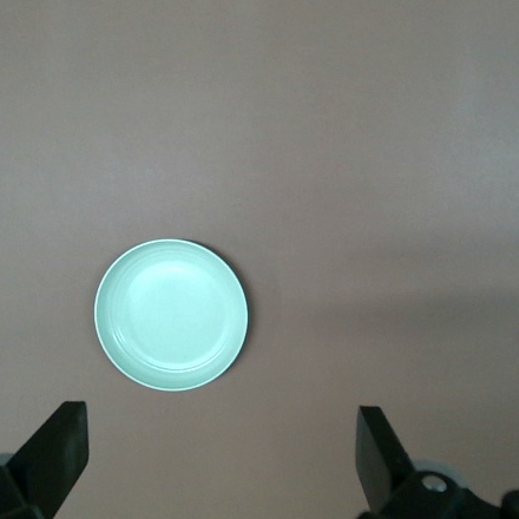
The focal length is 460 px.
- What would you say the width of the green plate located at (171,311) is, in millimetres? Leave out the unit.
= 198
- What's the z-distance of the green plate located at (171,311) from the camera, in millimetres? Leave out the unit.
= 605
